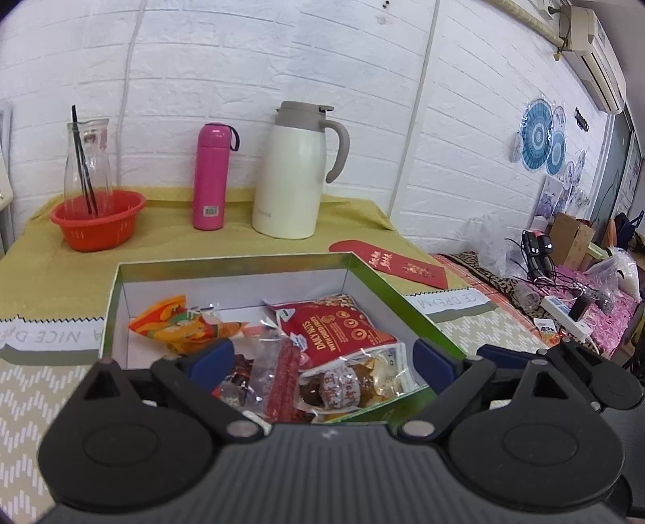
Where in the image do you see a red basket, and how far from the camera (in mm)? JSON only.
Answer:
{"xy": [99, 220], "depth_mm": 336}

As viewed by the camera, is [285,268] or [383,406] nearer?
[383,406]

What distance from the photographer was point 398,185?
0.761 m

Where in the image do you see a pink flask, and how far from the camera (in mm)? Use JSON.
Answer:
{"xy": [210, 177], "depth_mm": 490}

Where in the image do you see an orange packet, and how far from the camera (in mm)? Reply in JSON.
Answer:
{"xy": [177, 323], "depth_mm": 239}

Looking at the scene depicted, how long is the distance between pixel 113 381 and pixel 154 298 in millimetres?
241

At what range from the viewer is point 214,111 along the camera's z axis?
0.496 metres

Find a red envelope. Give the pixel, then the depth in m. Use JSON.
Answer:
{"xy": [391, 264], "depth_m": 0.545}

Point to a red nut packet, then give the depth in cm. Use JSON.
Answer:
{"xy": [339, 329], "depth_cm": 29.7}

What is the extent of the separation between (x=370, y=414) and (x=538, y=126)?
1.277 meters

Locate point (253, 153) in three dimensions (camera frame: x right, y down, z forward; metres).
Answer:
(-0.161, -0.236, 0.573)

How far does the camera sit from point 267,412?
0.568ft

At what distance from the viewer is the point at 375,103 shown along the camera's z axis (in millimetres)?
627

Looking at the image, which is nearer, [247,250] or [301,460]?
[301,460]

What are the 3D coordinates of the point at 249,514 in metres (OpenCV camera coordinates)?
(-0.013, 0.039, 0.034)

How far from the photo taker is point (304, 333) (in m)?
0.293

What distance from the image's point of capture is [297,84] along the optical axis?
536 mm

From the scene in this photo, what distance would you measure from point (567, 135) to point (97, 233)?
1.752 metres

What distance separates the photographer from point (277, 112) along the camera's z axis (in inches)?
21.67

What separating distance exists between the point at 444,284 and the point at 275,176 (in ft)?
1.185

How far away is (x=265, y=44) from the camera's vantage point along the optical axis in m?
0.465

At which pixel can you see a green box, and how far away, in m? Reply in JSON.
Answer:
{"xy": [403, 308], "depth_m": 0.302}

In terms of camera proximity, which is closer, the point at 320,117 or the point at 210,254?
the point at 210,254
